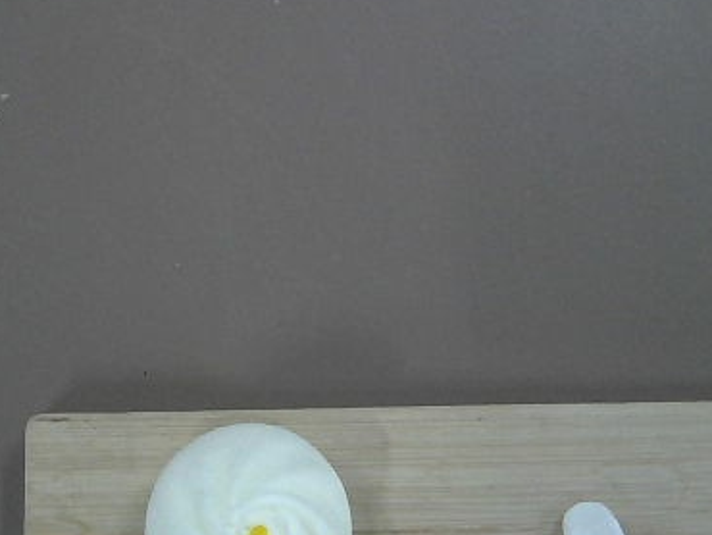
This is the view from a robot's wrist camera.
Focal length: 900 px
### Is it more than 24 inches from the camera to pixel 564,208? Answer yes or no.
no

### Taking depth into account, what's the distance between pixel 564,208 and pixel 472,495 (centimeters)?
10.5 centimeters or so.

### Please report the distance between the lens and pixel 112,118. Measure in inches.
Close to 11.9 inches.

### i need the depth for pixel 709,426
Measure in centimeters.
I'd estimate 29.7 centimeters.

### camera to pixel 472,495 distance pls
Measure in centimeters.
28.2 centimeters.

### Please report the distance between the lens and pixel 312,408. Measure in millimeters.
Approximately 280 millimeters.

